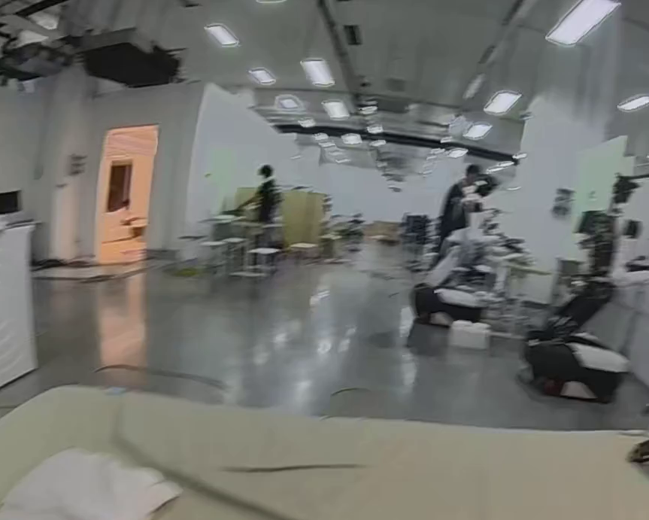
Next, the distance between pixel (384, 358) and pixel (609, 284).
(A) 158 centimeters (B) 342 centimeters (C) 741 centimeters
(A) 158 centimeters
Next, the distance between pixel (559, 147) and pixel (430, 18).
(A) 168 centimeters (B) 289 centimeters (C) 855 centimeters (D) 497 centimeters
(B) 289 centimeters
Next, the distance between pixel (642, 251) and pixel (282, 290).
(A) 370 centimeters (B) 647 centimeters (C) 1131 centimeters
(A) 370 centimeters
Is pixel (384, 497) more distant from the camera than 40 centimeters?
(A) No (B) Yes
(B) Yes
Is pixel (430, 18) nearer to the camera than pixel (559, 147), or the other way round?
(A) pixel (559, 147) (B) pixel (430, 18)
(A) pixel (559, 147)
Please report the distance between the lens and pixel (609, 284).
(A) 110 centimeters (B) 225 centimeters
(B) 225 centimeters
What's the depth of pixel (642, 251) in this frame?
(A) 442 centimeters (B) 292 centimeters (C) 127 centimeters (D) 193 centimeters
(B) 292 centimeters
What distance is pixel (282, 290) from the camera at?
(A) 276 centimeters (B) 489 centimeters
(B) 489 centimeters
